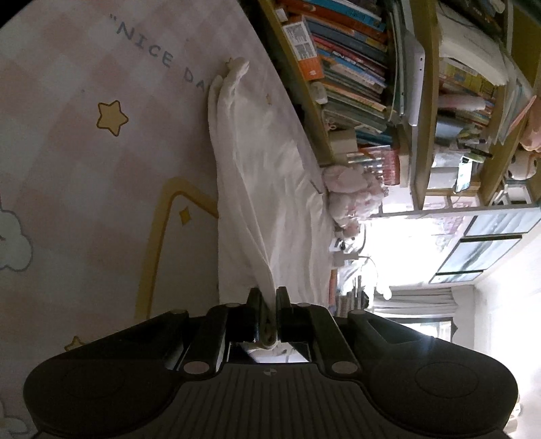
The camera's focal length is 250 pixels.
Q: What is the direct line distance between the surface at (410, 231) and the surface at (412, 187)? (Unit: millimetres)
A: Looks like 916 mm.
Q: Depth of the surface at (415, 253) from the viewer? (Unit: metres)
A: 1.984 m.
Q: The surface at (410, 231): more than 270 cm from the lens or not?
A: no
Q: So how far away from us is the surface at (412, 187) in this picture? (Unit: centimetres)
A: Approximately 84.7 cm.
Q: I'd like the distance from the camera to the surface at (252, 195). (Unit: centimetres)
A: 28.6 cm from the camera.
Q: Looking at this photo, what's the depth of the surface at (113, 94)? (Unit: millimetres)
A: I'd say 122 mm.
